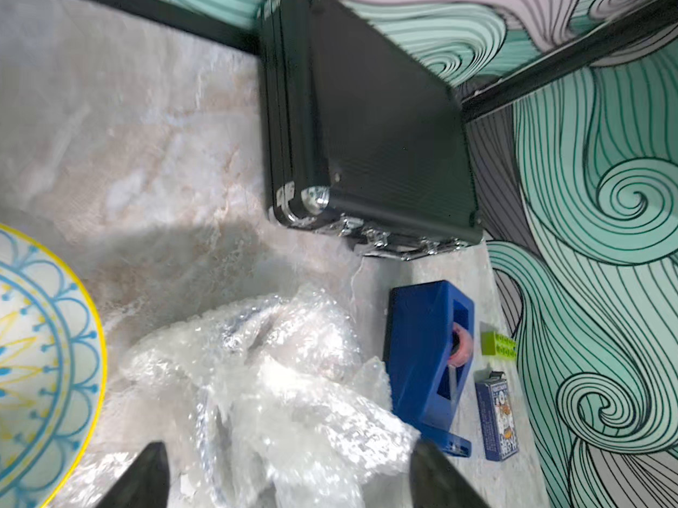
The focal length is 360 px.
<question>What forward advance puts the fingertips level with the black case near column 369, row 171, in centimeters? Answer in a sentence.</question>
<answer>The gripper's remaining advance to be level with the black case near column 369, row 171 is 24.3 cm.</answer>
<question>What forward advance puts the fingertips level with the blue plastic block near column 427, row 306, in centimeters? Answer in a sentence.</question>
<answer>The gripper's remaining advance to be level with the blue plastic block near column 427, row 306 is 23.4 cm.</answer>
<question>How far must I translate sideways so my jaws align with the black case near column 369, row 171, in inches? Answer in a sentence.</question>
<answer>The lateral offset of the black case near column 369, row 171 from the gripper fingertips is 2.7 in to the right.</answer>
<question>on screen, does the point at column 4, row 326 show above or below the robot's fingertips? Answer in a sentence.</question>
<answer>In the photo, the point at column 4, row 326 is above the robot's fingertips.</answer>
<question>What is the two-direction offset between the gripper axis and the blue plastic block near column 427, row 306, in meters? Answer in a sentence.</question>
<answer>In the tool frame, pointing the fingers straight at the blue plastic block near column 427, row 306 calls for a shift of 0.137 m to the right and 0.127 m down.</answer>
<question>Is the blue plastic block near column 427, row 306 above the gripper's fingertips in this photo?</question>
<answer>Yes.</answer>
